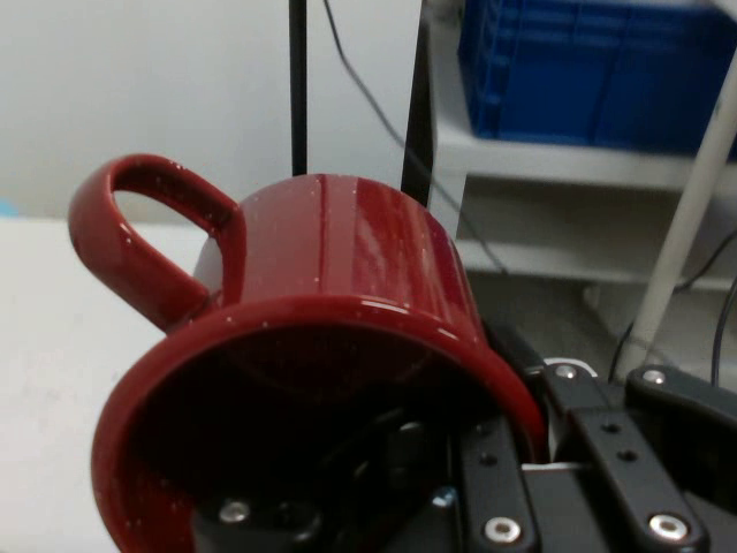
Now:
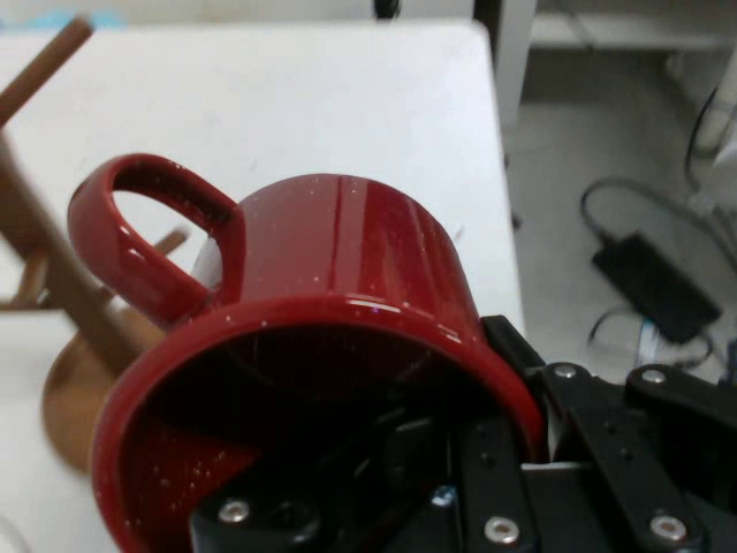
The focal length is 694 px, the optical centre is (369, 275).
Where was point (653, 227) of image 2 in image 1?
hidden
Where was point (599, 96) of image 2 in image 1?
[520, 321]
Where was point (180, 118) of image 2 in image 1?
[42, 316]
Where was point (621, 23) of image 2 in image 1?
[537, 254]
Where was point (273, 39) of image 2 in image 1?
[169, 240]
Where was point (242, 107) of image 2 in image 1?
[118, 309]
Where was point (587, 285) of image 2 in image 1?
hidden
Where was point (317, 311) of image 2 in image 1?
moved
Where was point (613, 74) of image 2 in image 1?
[533, 301]
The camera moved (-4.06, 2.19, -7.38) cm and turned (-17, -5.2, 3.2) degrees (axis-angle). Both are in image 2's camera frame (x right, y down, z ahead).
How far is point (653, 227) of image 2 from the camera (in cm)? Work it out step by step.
In image 1: hidden, so can't triangulate
Depth: about 127.4 cm
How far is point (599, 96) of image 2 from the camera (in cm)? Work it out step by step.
In image 1: (520, 321)
Lens distortion: small
With the camera's turn undone = (520, 321) rotated by (17, 5.2, -3.2) degrees = (590, 100)
Shift in x = 590 - 599 = -9 px, too small to triangulate
Depth: about 147.2 cm
